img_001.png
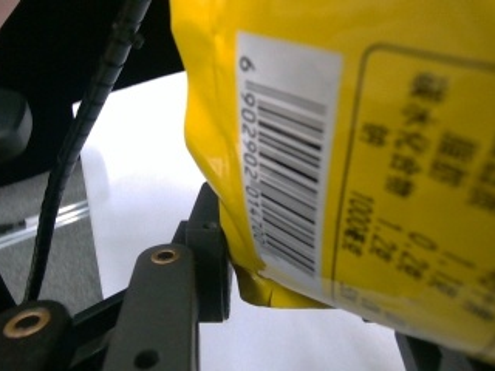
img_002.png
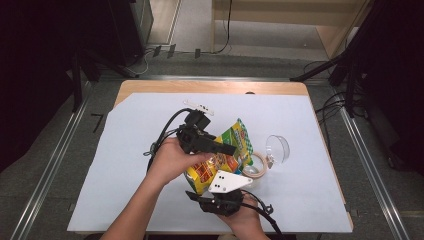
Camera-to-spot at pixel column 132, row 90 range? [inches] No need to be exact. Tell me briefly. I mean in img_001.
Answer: 16 inches.
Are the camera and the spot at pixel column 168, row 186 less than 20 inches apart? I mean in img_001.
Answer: Yes.
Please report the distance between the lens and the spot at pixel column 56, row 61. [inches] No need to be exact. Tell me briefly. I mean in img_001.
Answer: 37 inches.
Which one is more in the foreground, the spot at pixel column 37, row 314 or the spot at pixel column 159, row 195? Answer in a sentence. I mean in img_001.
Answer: That's the spot at pixel column 37, row 314.
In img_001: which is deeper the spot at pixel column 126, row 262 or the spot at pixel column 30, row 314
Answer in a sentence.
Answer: The spot at pixel column 126, row 262 lies farther out.
